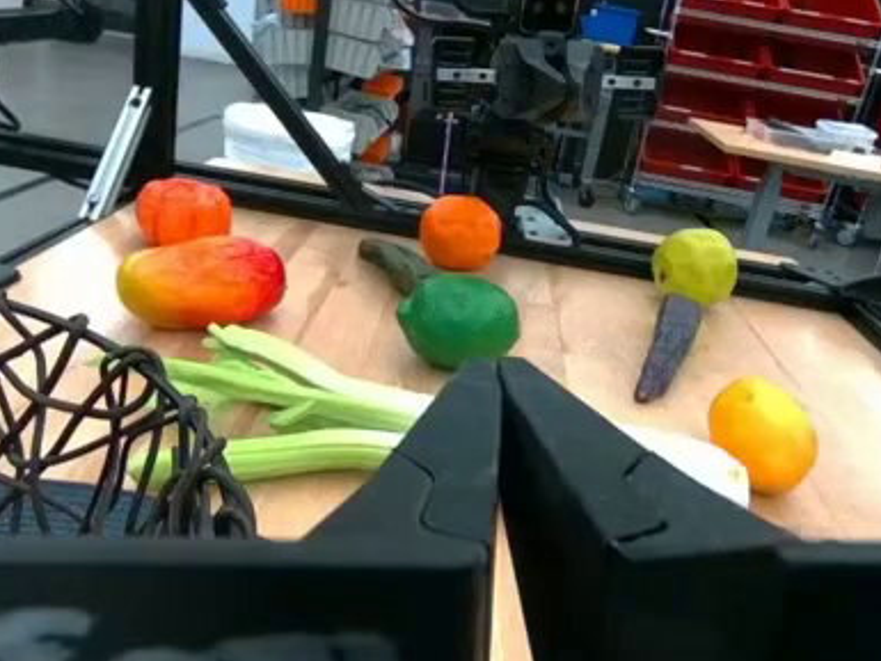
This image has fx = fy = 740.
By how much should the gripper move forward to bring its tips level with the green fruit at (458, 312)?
About 33.2 centimeters along the axis.
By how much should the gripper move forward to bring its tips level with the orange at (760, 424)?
About 24.9 centimeters along the axis.
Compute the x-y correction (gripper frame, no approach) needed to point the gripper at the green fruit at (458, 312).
It's 1.4 centimeters right and 14.0 centimeters down.
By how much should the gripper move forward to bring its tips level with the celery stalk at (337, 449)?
About 21.5 centimeters along the axis.
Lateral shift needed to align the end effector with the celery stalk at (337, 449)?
5.2 centimeters left, approximately.
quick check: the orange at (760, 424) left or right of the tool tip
Right, judging by the image.
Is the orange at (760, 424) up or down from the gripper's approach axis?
You'd move down.
